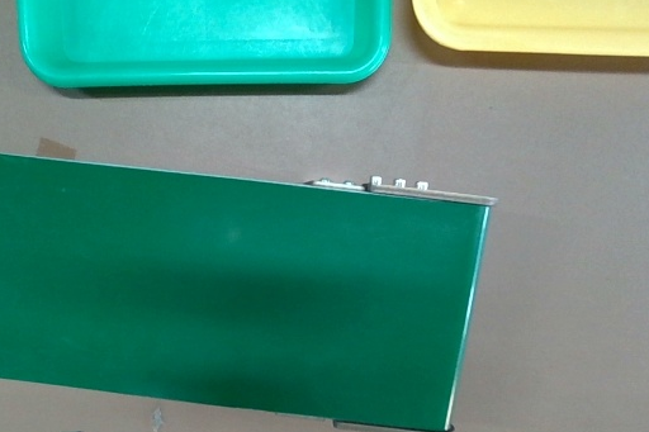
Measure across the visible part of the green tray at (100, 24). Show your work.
Real size ~ 25.0 cm
Edges: (20, 25), (389, 25)
Apparent size = 389 - 20 = 369 px
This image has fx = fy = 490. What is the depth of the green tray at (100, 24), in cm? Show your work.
Distance from the camera = focal length * real size / apparent size = 490 * 25.0 / 369 = 33.2 cm
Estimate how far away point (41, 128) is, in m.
0.369
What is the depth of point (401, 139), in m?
0.357
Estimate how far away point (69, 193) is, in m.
0.304
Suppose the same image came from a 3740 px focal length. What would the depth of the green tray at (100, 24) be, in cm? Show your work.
Distance from the camera = focal length * real size / apparent size = 3740 * 25.0 / 369 = 253.4 cm
